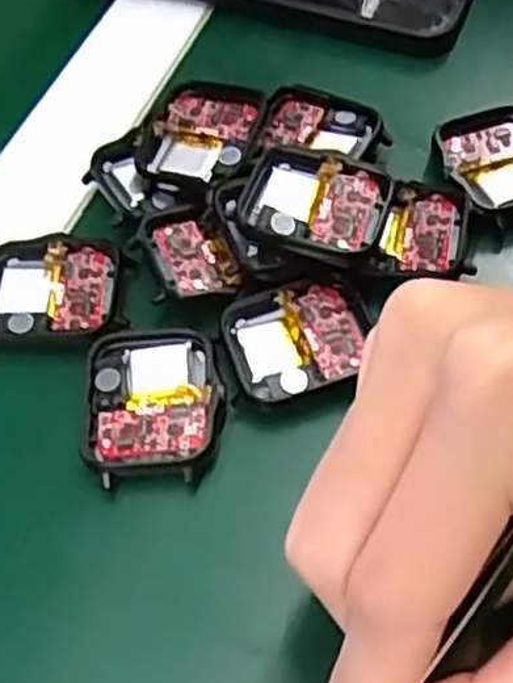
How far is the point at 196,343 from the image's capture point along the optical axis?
0.846 ft

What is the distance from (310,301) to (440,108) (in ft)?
0.833

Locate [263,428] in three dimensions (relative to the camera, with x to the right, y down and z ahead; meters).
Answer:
(0.002, 0.024, 0.244)

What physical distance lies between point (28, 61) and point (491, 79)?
3.794 feet

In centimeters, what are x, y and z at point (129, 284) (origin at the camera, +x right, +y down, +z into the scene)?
(-4.0, -1.8, 27.9)

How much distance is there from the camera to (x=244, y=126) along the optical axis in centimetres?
29.0

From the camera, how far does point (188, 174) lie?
0.932 ft

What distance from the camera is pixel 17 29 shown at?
141.8 cm

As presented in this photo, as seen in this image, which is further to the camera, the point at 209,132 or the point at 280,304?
the point at 209,132

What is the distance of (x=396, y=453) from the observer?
0.562 feet

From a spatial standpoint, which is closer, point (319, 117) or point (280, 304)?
point (280, 304)

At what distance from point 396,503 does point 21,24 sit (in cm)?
141.1

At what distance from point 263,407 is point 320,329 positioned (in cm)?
3.1

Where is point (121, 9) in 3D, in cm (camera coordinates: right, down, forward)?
(-5.7, -13.9, 36.8)

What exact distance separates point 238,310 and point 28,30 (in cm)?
129.6

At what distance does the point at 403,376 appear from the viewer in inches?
6.79

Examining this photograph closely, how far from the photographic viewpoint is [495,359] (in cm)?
15.5

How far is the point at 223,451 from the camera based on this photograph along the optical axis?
0.808 feet

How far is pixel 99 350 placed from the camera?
258 mm

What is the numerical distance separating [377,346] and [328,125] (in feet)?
0.479
